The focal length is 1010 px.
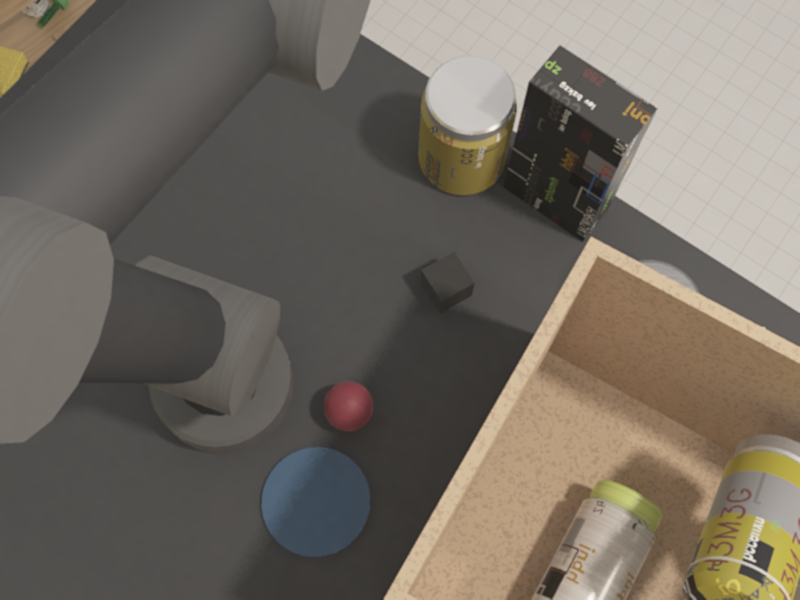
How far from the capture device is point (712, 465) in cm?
82.2

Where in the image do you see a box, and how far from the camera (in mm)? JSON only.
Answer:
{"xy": [575, 142], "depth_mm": 762}

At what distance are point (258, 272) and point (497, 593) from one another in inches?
13.11

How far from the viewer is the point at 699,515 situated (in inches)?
31.84

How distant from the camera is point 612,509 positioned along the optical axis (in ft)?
2.468

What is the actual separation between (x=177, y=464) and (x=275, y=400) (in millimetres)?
99

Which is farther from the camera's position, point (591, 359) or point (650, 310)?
point (591, 359)

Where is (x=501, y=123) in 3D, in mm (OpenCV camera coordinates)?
(80, -140, 801)

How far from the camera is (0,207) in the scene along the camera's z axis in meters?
0.359

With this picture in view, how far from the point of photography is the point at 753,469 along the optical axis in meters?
0.669

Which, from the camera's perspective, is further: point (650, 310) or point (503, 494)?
point (503, 494)

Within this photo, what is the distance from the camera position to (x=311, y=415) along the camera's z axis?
836 mm

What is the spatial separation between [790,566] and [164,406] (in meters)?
0.469

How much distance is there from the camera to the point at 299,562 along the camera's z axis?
0.797 metres

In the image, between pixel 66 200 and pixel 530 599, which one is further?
pixel 530 599

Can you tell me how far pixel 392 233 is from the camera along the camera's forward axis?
35.03 inches

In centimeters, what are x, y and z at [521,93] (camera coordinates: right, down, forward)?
(23.5, -40.0, 196.0)

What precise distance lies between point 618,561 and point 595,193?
0.283 meters
